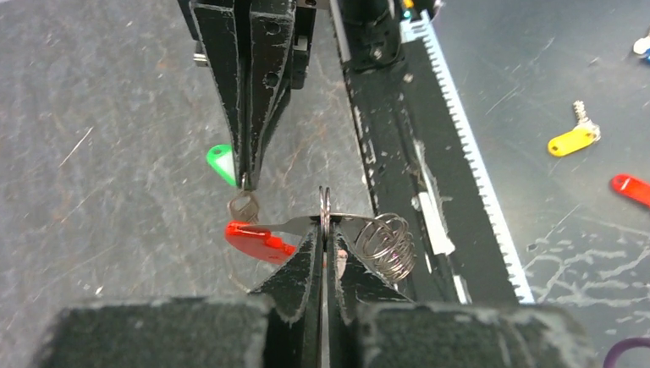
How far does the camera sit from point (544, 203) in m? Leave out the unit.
0.378
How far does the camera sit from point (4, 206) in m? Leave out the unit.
0.497
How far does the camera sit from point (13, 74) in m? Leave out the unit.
0.604
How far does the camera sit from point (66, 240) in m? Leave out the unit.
0.459
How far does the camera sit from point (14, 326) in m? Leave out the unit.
0.424
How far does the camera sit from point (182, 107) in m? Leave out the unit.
0.515
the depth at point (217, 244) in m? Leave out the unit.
0.424
